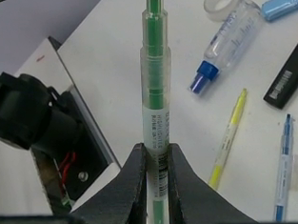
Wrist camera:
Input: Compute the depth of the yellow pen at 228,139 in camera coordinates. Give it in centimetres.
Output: 40.3 cm.
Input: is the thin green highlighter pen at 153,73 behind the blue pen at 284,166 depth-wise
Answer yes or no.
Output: No.
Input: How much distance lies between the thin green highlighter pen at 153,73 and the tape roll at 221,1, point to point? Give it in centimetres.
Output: 42.6 cm.
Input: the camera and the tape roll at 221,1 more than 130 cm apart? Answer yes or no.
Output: No.
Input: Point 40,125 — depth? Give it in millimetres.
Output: 501 mm.
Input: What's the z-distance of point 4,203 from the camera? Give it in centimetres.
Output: 62.1 cm.
